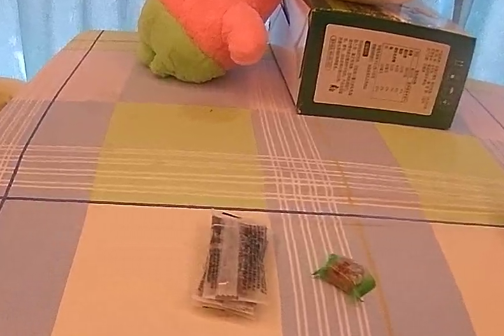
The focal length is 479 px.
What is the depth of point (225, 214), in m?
0.382
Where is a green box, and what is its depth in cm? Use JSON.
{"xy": [381, 78], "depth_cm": 49.9}
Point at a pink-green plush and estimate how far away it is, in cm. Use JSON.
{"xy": [215, 17], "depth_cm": 49.9}
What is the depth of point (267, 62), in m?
0.633
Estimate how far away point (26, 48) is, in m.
1.002
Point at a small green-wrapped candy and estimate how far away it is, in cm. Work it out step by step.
Position in the image: (344, 274)
Endpoints: (324, 263), (372, 290)
Apparent size = √((372 - 324)² + (290 - 263)²) = 55 px
Actual size ≈ 4.1 cm
Distance = focal length · actual size / apparent size = 479 · 4.1 / 55 = 35.7 cm
